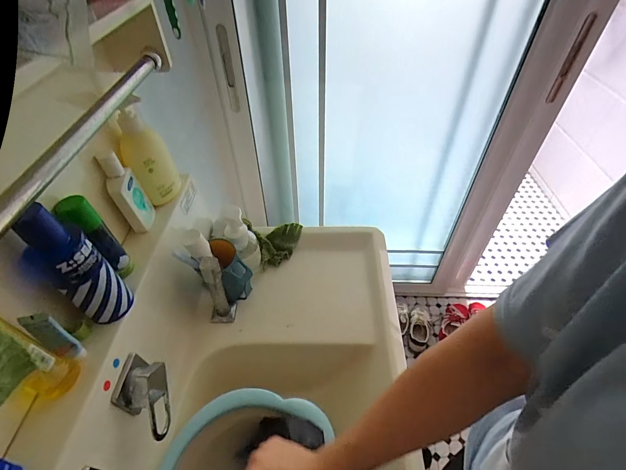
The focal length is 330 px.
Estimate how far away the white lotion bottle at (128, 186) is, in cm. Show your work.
Opposite edges: (99, 152), (150, 229)
Actual size ~ 13.9 cm
Size in the image = sqrt((150 - 99)**2 + (229 - 152)**2) = 92 px
Depth = focal length * actual size / size in the image = 330 * 13.9 / 92 = 49.9 cm
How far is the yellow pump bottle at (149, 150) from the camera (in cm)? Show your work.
Opposite edges: (118, 114), (176, 195)
Actual size ~ 15.9 cm
Size in the image = sqrt((176 - 118)**2 + (195 - 114)**2) = 100 px
Depth = focal length * actual size / size in the image = 330 * 15.9 / 100 = 52.5 cm
